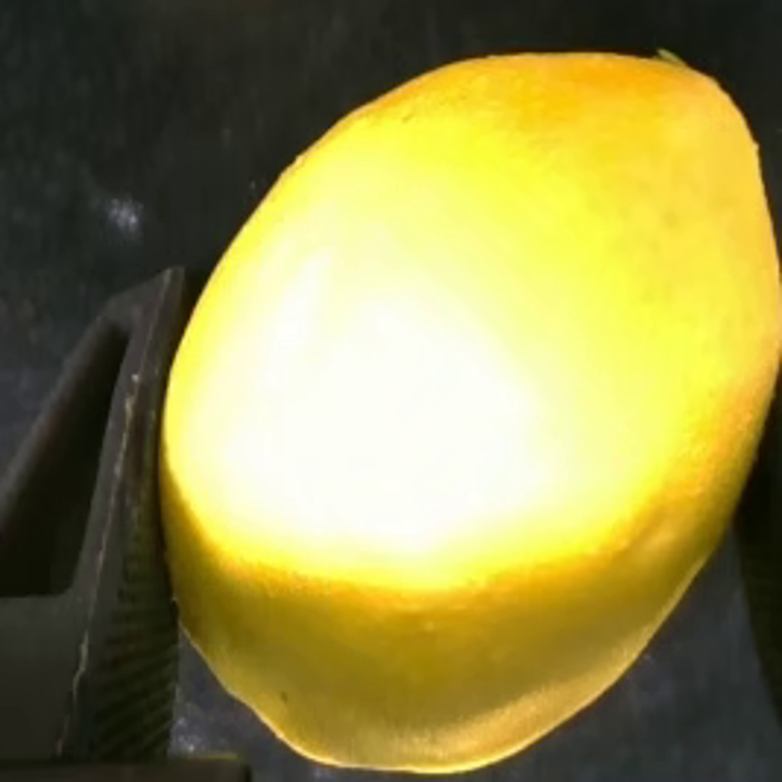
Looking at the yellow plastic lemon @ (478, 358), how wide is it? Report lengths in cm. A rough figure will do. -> Approximately 6 cm.
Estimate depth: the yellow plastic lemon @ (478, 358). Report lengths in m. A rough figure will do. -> Approximately 0.08 m.
